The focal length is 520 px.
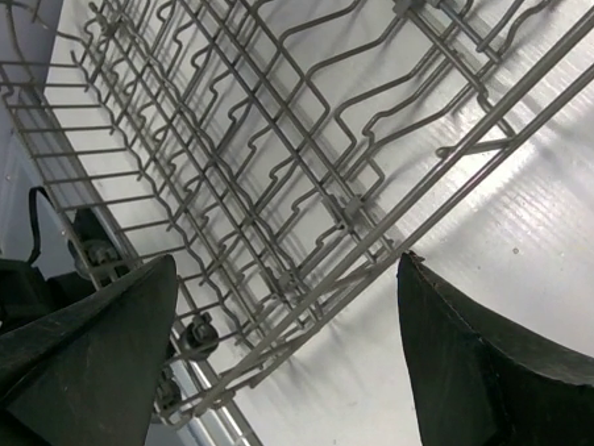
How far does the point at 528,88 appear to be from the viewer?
0.784ft

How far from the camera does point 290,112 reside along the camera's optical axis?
0.34 metres

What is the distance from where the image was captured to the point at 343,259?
0.32 m

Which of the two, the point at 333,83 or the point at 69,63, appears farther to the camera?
the point at 69,63

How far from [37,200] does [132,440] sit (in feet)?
1.71

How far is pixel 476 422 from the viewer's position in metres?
0.08

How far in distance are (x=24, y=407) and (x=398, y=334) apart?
276 mm

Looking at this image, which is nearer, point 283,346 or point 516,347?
point 516,347

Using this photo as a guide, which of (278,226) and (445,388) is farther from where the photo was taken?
(278,226)

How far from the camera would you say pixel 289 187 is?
1.191 feet

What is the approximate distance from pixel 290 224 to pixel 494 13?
188 millimetres

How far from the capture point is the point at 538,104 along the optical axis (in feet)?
0.80

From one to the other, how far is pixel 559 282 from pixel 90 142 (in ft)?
1.52

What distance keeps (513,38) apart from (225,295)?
28.8 centimetres

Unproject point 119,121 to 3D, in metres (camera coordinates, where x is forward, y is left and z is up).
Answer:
(0.492, 0.170, 0.097)

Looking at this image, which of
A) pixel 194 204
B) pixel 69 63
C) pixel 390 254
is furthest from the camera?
pixel 69 63

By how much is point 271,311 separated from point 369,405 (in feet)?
0.32

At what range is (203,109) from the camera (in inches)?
16.15

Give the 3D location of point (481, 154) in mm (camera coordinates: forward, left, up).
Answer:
(267, -96, 36)

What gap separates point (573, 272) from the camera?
24.8 centimetres

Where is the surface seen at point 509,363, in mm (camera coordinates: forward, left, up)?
(75, -31, -20)

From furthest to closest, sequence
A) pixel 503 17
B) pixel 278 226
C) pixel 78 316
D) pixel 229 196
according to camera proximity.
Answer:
pixel 229 196
pixel 278 226
pixel 503 17
pixel 78 316

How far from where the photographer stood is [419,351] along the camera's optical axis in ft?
0.39
